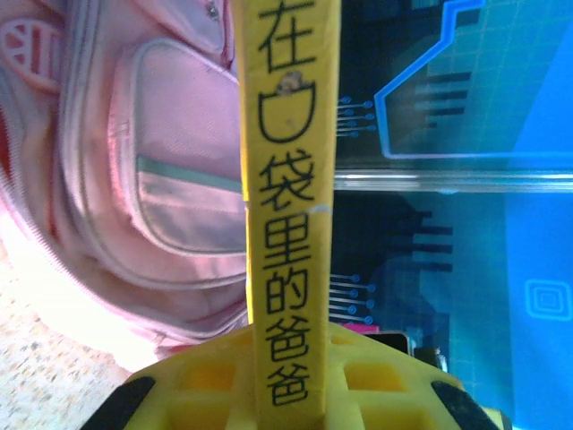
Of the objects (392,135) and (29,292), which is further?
(392,135)

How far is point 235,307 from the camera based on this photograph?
1.027 feet

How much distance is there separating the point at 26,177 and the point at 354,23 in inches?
19.15

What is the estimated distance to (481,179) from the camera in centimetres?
80.1

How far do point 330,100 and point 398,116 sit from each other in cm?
69.9

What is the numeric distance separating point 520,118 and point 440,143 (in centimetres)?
15.1

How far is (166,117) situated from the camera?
0.22m

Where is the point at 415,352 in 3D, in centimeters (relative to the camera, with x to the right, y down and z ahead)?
(9.8, 10.5, 26.3)

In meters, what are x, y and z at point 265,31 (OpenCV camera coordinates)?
(-0.002, -0.021, 0.040)

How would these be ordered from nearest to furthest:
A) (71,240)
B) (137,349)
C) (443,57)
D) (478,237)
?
(71,240)
(137,349)
(443,57)
(478,237)

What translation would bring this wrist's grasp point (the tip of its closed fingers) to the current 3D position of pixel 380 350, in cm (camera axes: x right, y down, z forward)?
(1.9, -0.5, -1.9)

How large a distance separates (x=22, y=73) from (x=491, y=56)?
0.59 meters

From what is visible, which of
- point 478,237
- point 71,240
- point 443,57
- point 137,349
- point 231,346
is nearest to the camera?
point 231,346

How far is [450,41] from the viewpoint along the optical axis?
0.51 meters

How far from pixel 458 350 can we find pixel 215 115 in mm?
692

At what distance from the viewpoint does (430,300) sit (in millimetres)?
757

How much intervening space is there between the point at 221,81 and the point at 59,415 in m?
0.27

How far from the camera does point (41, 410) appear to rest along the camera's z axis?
22.4cm

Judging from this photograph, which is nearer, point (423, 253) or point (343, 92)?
point (343, 92)

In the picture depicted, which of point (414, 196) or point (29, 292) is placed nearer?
point (29, 292)

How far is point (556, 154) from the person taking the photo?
701mm

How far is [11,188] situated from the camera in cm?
16.5

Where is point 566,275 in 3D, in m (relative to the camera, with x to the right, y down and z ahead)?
(0.557, 0.121, 0.686)

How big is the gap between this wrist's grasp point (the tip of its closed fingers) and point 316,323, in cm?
4.5

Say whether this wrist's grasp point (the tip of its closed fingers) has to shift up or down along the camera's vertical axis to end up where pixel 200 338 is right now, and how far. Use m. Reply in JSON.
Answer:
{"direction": "down", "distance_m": 0.063}

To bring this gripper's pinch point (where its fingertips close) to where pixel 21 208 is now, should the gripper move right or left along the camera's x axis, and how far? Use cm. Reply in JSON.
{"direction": "left", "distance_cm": 13.0}

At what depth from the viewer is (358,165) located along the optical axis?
2.892 feet
